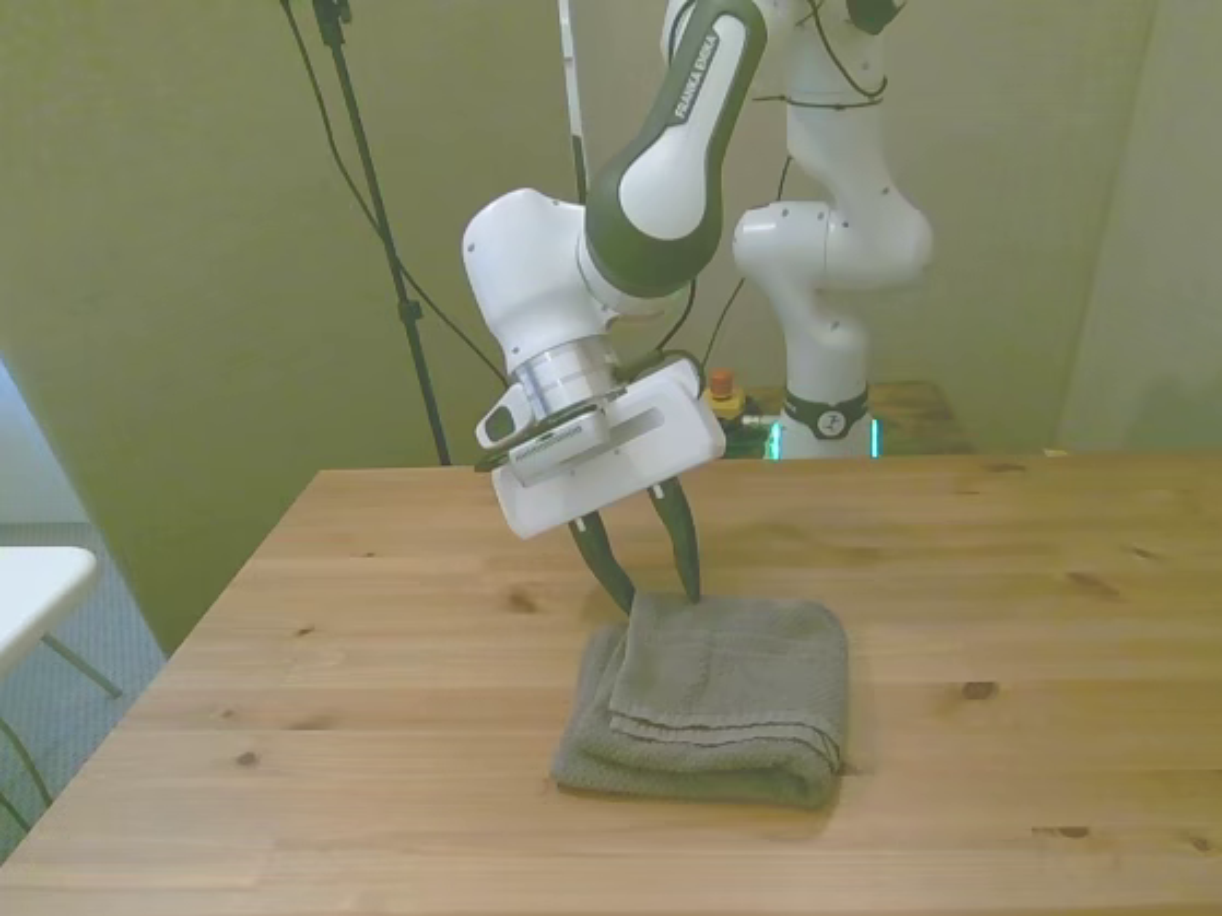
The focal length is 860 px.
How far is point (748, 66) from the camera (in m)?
0.645
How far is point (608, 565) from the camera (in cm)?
71.6
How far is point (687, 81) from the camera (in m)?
0.622
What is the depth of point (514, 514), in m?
0.723
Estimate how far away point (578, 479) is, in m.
0.696
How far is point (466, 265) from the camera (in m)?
0.672
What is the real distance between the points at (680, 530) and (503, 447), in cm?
16.2
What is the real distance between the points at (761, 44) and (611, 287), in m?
0.220
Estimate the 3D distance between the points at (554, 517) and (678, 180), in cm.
28.0
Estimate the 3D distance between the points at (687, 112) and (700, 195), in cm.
6.6
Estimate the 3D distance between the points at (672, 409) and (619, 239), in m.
0.130
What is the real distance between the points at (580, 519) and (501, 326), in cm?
16.5
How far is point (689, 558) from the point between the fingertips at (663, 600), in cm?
4.9
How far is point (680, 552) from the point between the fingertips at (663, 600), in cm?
5.2
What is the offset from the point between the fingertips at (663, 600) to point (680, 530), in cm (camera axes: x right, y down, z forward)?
1.5, -5.8, -3.2
